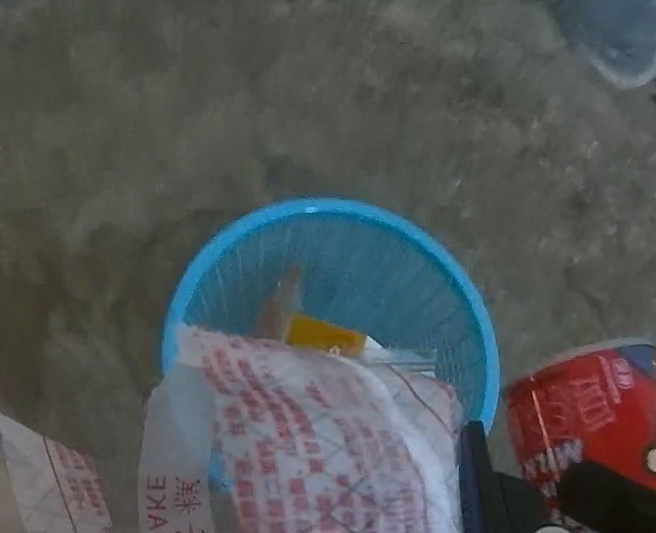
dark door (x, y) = not found
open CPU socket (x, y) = no open CPU socket visible
pixel of the concrete floor = x=257, y=86
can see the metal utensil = N
estimated depth of point x=368, y=25 (inches) = 33.0
